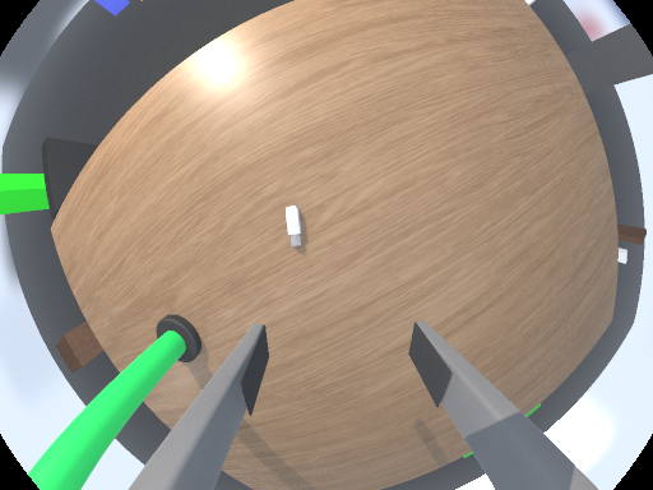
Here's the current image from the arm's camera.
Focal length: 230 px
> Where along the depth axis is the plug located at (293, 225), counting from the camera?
roughly 0.295 m
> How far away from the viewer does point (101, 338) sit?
roughly 0.350 m
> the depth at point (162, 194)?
roughly 0.299 m
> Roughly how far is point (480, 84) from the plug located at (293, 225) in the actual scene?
roughly 0.384 m
